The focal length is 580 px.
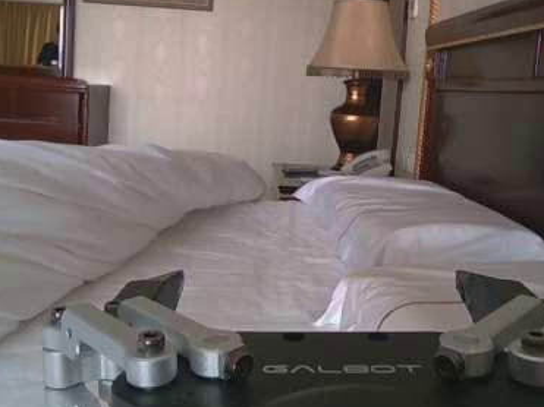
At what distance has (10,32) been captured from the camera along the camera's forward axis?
138.58 inches

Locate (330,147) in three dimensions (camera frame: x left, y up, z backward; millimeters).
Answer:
(-389, 378, -3782)

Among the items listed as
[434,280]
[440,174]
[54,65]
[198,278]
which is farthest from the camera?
[54,65]

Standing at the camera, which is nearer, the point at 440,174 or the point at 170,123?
the point at 440,174

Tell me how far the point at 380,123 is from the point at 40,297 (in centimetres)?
206.5

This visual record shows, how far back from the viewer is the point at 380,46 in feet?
7.468

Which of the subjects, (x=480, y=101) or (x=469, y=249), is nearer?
(x=469, y=249)

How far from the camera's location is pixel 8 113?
3.189 meters

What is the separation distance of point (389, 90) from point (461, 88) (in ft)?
3.134

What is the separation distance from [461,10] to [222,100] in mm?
2091

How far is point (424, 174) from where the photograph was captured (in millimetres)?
1979

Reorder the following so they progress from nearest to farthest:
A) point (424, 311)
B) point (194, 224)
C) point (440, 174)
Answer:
point (424, 311), point (194, 224), point (440, 174)

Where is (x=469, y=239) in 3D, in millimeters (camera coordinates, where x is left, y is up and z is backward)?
(-395, -71, -1143)

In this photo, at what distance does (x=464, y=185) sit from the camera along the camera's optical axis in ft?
5.437

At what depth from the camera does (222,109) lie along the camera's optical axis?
369.9cm

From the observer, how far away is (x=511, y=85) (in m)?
1.355

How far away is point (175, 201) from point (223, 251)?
160 mm

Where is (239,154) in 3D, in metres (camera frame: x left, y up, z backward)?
(0.209, 0.328, -3.774)

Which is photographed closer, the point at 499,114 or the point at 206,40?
the point at 499,114

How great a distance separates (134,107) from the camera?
3.676 meters

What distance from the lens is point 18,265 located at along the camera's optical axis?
801 millimetres

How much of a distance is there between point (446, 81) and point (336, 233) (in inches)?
29.82

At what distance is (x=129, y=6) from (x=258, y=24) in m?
0.816
